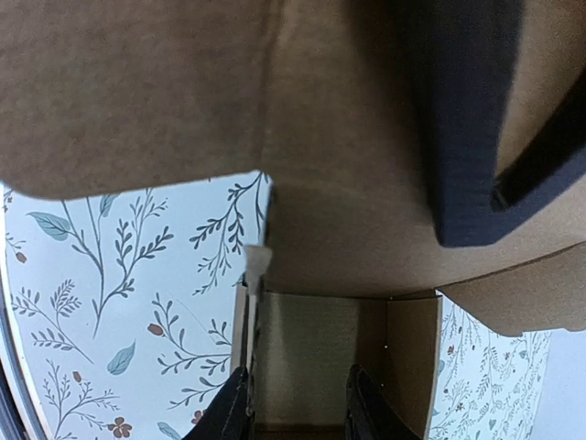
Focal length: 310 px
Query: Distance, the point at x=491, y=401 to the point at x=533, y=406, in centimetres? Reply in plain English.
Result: Taking depth into account, the point at x=491, y=401 and the point at x=533, y=406 are 22.2 cm apart.
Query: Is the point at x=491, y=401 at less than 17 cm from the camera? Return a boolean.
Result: false
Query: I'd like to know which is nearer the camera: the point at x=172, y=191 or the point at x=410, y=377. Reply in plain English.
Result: Looking at the point at x=172, y=191 and the point at x=410, y=377, the camera sits closer to the point at x=410, y=377.
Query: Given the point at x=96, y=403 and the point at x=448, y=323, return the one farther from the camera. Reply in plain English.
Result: In this photo, of the point at x=96, y=403 and the point at x=448, y=323, the more distant one is the point at x=448, y=323.
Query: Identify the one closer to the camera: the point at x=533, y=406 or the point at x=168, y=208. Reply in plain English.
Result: Comparing the point at x=533, y=406 and the point at x=168, y=208, the smaller distance from the camera belongs to the point at x=168, y=208.
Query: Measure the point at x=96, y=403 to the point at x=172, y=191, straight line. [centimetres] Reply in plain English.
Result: In the real scene, the point at x=96, y=403 and the point at x=172, y=191 are separated by 16.1 cm, point to point.
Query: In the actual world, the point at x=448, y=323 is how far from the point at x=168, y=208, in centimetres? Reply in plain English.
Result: Between the point at x=448, y=323 and the point at x=168, y=208, the distance is 28.4 cm.
